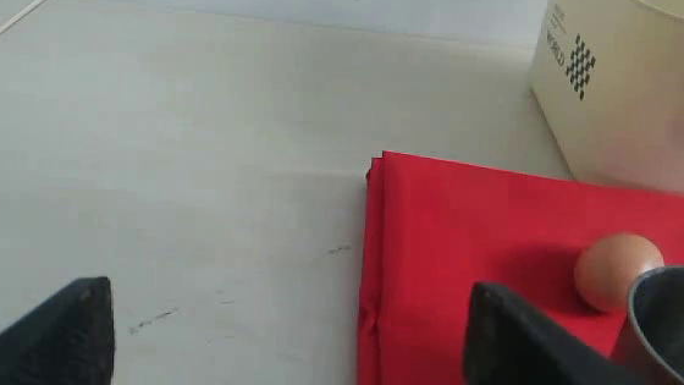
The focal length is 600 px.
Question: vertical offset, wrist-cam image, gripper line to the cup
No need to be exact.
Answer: down: 0.07 m

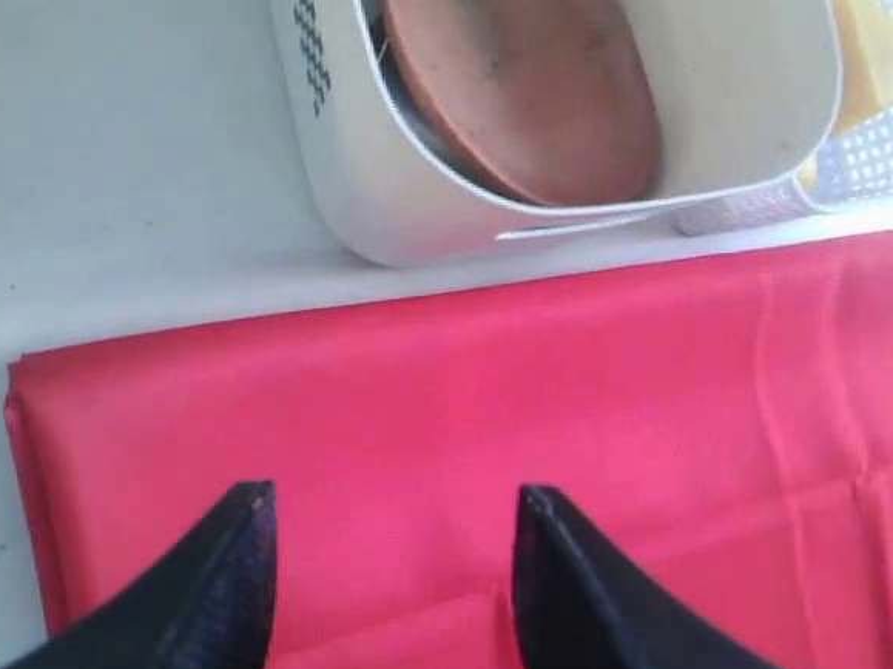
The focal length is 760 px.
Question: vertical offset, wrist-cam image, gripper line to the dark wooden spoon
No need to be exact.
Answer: up: 0.06 m

